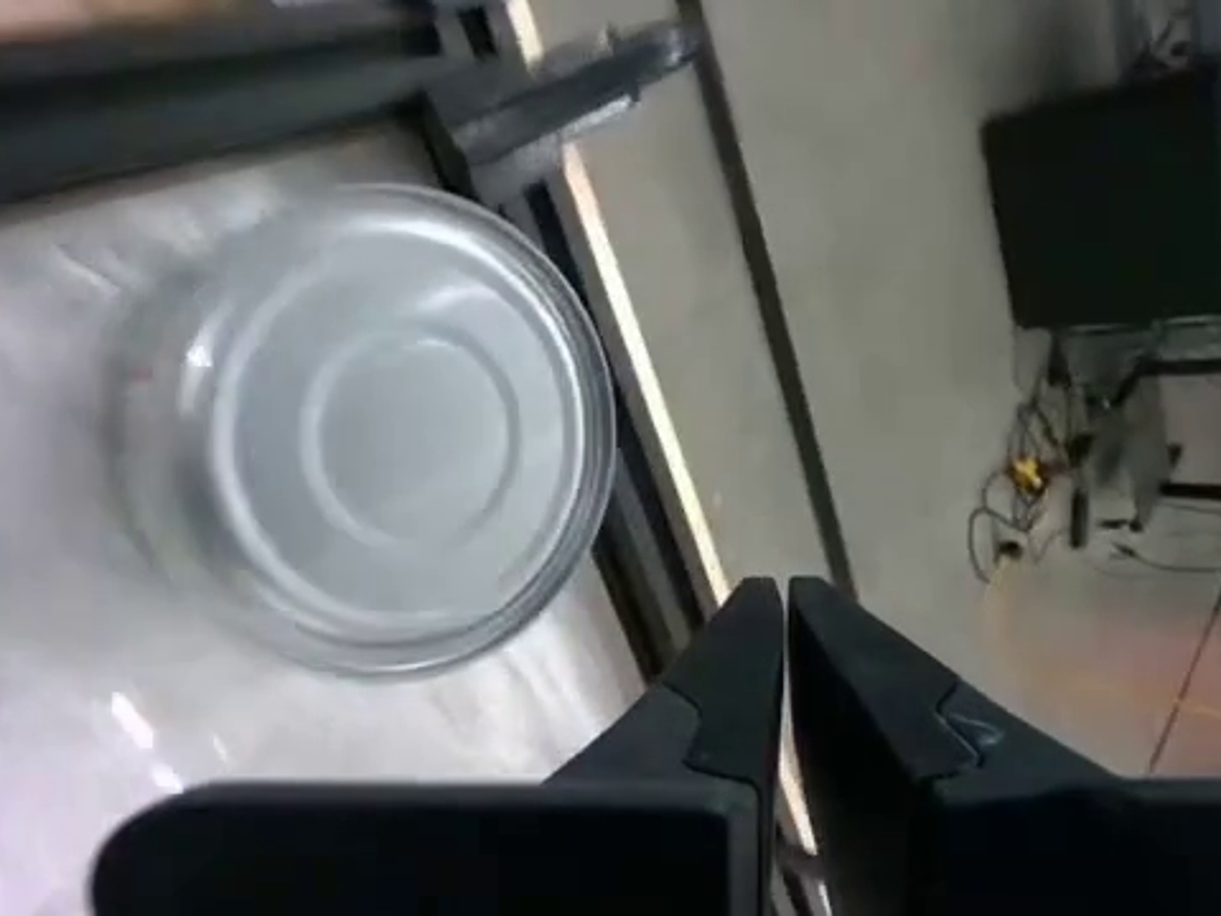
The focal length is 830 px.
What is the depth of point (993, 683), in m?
2.304
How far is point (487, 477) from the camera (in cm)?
15.8
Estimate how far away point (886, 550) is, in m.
1.869
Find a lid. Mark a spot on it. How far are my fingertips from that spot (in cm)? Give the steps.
Where the fingertips would meet: at (785, 610), depth ≈ 11.0 cm
Lid: at (400, 367), depth ≈ 14.8 cm
Forward = object depth − fingertip depth = 14.8 − 11.0 = 3.8 cm
Right of the fingertips ≈ -6.5 cm
Down from the fingertips ≈ -3.7 cm
Straight-line distance = √(forward² + right² + down²) = √(3.8² + (-6.5)² + (-3.7)²) = 8.4 cm
